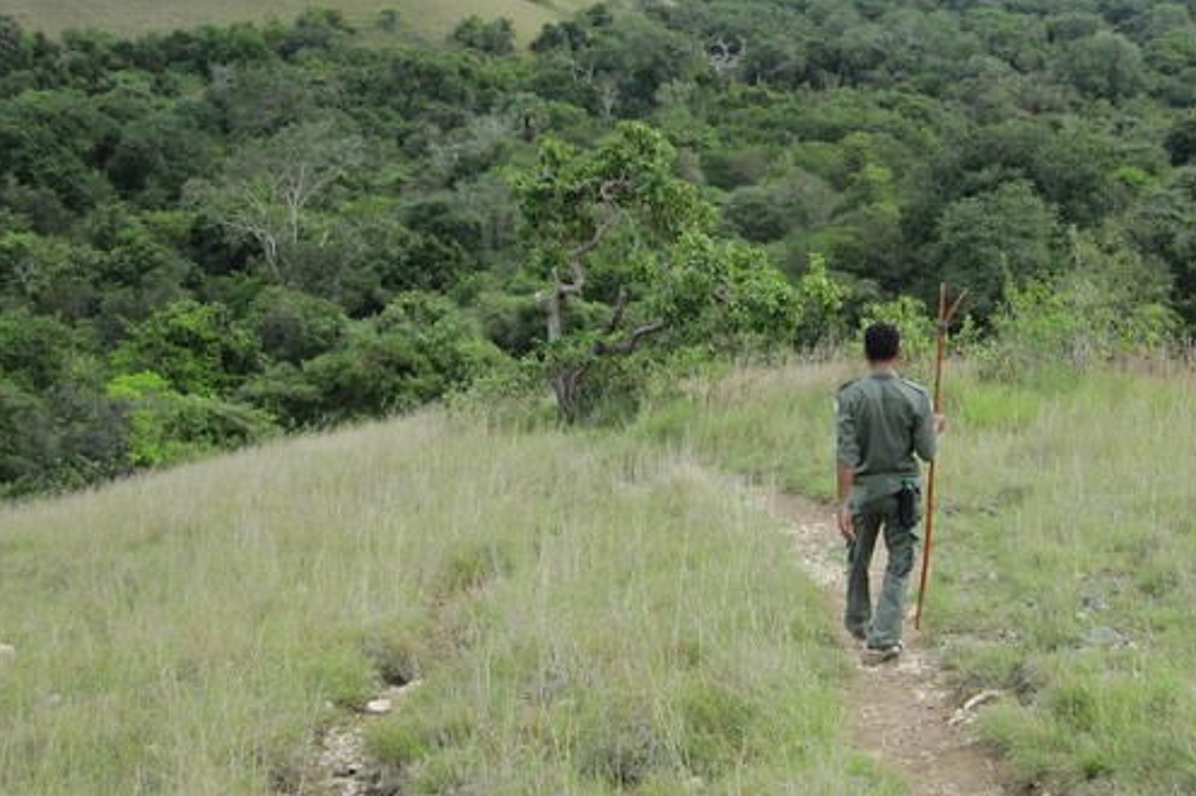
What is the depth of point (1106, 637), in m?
4.996
